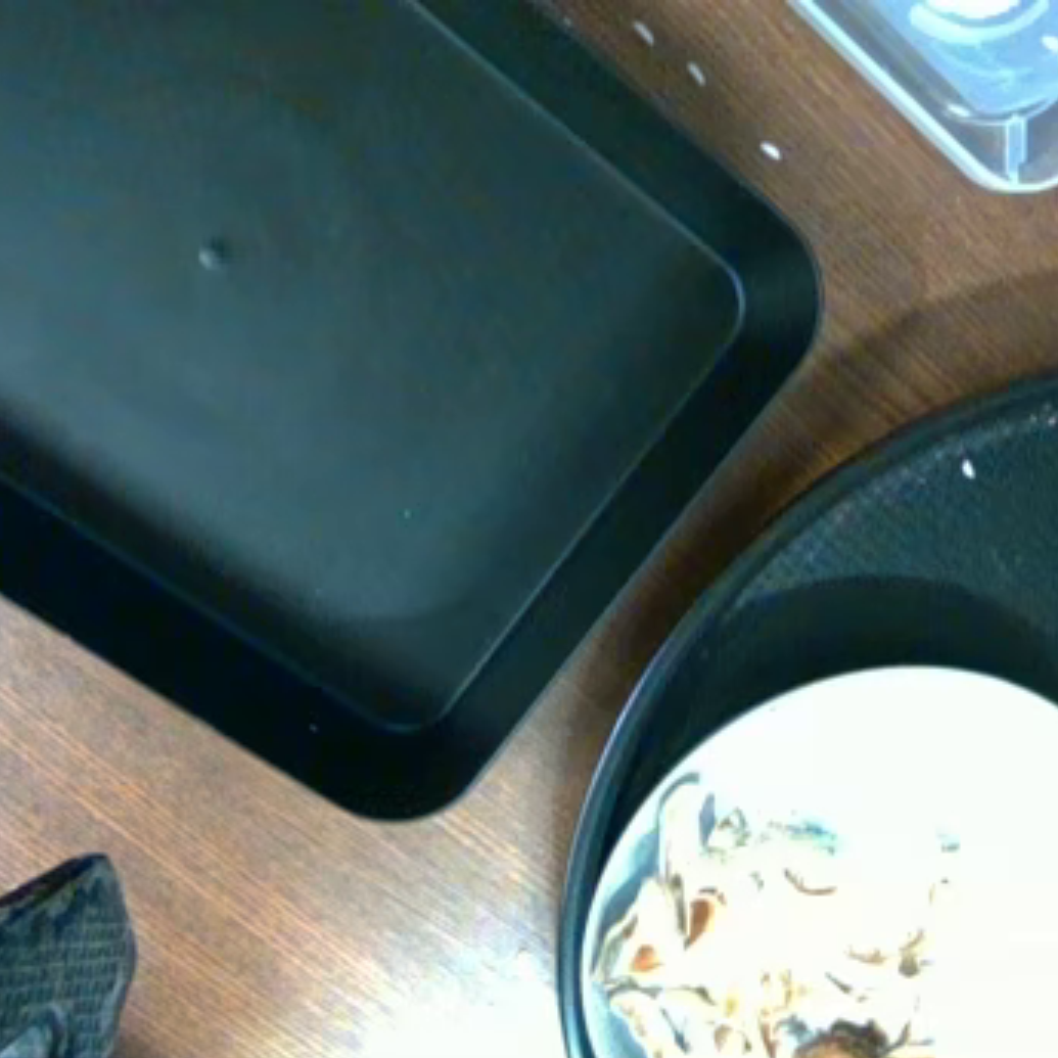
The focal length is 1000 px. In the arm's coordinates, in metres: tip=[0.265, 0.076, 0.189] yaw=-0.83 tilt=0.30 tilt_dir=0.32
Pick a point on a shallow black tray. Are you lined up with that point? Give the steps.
Shallow black tray: at (259, 305)
Going straight down, the gripper lands at: (534, 543)
Offset right in the image ≈ -0.073 m
Offset up in the image ≈ 0.067 m
Image right, in the arm's axes = (cos(yaw), sin(yaw)) = (cos(-0.83), sin(-0.83)) = (0.675, -0.738)
Image up, in the arm's axes = (-sin(yaw), cos(yaw)) = (0.738, 0.675)
Move = offset right × image right + offset up × image up = -0.073 × (0.675, -0.738) + 0.067 × (0.738, 0.675) = (0.000, 0.099) m
New position = tip + move = (0.265, 0.076) + (0.000, 0.099) = (0.265, 0.175) m
Distance to move = √(0.000² + 0.099²) = 0.099 m
Lined up (within 0.02 m)? 0.099 ≥ 0.02, so no
